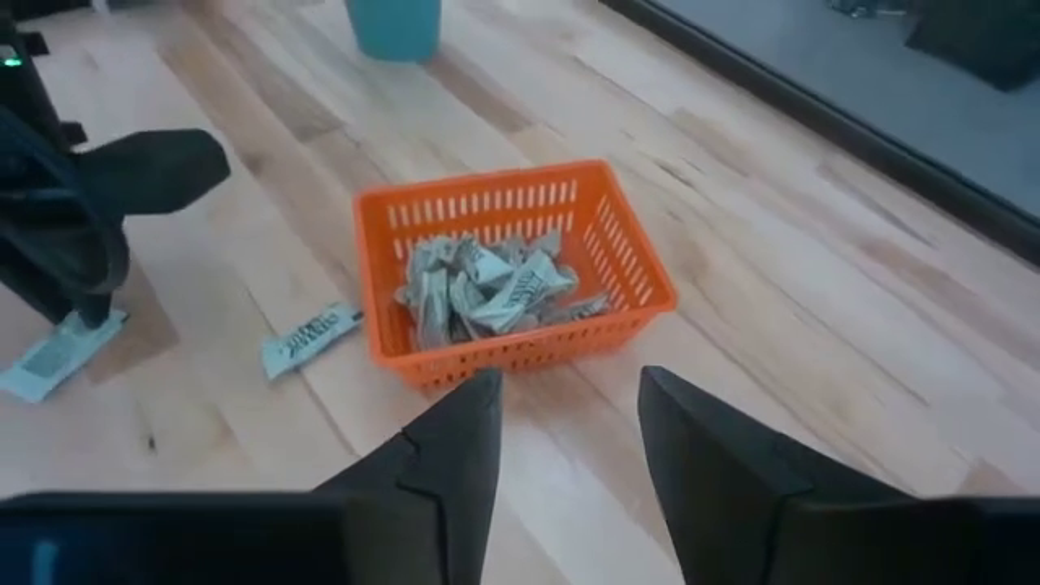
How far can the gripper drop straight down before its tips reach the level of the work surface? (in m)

The tool tip's height over the work surface is 0.17 metres.

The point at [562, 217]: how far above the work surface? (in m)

The point at [562, 217] is 0.02 metres above the work surface.

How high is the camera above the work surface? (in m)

The camera is 0.27 metres above the work surface.

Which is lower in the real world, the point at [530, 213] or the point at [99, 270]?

The one that's lower is the point at [530, 213].

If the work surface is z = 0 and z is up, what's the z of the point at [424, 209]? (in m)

Relative to the work surface, the height of the point at [424, 209] is 0.04 metres.

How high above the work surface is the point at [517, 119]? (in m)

Relative to the work surface, the height of the point at [517, 119] is 0.00 metres.

